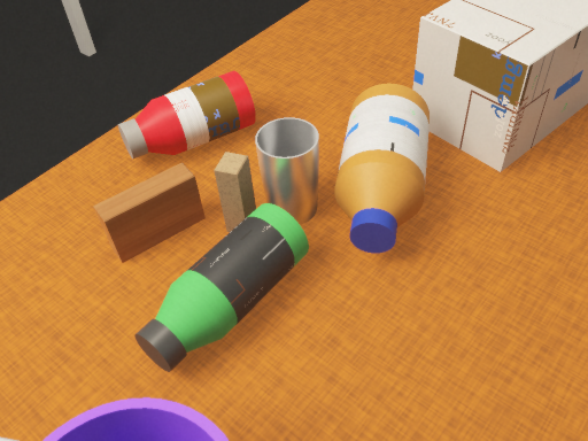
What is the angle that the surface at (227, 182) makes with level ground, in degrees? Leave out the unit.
90

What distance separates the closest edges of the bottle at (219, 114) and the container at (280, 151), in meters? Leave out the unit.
0.072

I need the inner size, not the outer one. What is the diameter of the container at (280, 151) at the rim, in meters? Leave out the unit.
0.041

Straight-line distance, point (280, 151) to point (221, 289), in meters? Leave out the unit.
0.129

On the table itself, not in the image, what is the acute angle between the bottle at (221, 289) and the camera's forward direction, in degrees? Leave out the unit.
43

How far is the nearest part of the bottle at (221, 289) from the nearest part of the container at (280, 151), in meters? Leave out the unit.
0.017

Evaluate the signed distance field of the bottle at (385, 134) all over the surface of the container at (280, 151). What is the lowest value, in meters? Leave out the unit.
0.013

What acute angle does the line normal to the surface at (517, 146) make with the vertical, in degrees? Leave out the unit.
90

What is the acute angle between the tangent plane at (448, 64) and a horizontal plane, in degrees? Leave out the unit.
90

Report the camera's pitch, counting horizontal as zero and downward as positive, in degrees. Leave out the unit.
47

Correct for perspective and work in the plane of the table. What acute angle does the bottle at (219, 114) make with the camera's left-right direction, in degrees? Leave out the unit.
30

